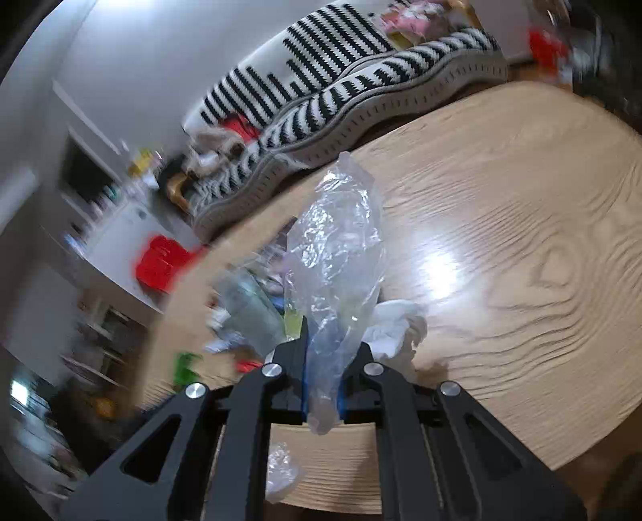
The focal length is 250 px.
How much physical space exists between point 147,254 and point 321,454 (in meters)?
1.447

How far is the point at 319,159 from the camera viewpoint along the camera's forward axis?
0.866 m

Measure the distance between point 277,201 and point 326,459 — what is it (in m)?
0.492

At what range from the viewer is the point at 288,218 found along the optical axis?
451 millimetres

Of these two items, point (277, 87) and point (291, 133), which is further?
point (277, 87)

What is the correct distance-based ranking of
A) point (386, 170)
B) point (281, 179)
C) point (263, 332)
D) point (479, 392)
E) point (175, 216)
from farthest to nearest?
point (175, 216) > point (281, 179) > point (386, 170) > point (263, 332) > point (479, 392)

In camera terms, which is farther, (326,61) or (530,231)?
(326,61)

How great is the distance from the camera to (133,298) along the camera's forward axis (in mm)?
1077

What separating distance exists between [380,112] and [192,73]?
1.336m

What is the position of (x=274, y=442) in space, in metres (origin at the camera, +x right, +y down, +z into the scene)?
(-0.049, 0.185, 0.200)

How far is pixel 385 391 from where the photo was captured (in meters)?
0.067

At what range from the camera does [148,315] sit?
1187mm

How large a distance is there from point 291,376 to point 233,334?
0.235 m

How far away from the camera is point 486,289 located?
17.0 cm

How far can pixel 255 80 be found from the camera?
1078mm

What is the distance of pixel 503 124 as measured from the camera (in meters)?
0.246

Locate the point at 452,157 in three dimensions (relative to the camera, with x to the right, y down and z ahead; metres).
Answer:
(0.177, -0.143, 0.279)
